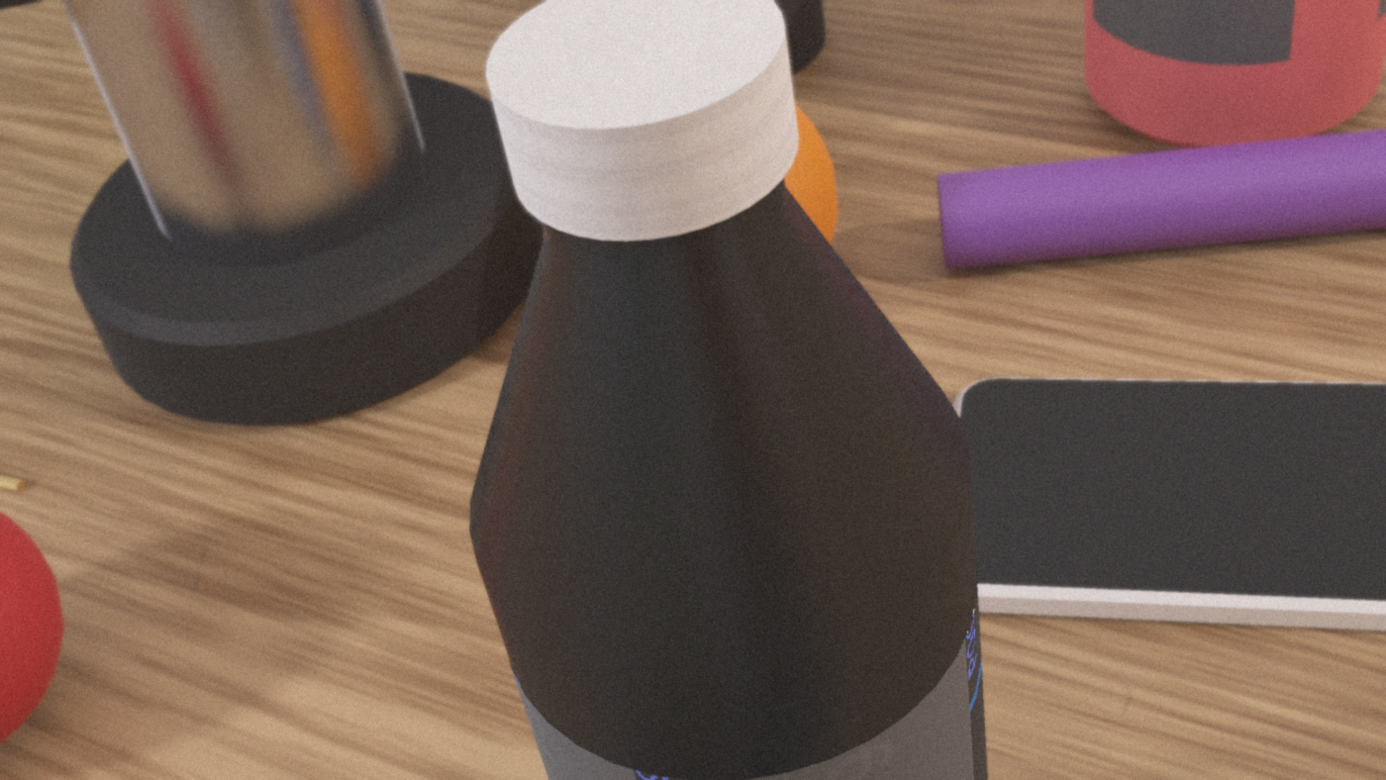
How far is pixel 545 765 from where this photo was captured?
225mm

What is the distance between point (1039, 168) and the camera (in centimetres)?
43.8

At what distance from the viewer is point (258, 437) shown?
44.3 centimetres

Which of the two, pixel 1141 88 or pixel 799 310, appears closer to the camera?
pixel 799 310

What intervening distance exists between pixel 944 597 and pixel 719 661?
1.18 inches

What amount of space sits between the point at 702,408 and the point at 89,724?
0.827ft

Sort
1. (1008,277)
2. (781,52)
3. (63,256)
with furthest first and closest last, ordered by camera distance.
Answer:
1. (63,256)
2. (1008,277)
3. (781,52)

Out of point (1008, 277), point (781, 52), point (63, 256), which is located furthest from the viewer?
point (63, 256)

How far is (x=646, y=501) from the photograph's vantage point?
7.09 inches

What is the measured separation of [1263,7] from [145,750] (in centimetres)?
32.6

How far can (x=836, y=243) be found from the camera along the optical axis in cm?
46.9

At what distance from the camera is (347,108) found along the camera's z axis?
0.424m

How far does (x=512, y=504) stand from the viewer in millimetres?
192

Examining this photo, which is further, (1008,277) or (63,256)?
(63,256)

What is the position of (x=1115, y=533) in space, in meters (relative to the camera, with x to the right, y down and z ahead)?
(0.090, 0.031, 0.364)

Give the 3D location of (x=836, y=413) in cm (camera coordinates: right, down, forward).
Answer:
(1.5, 0.2, 18.2)

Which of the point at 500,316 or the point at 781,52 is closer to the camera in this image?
the point at 781,52

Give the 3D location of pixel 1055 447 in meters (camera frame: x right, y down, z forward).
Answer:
(0.082, 0.013, 0.386)

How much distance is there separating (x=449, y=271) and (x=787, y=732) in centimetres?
26.1

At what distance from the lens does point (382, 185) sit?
0.442 m

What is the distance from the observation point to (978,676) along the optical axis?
220 millimetres

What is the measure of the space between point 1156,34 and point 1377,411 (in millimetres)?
128

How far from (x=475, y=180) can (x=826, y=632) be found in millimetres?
291
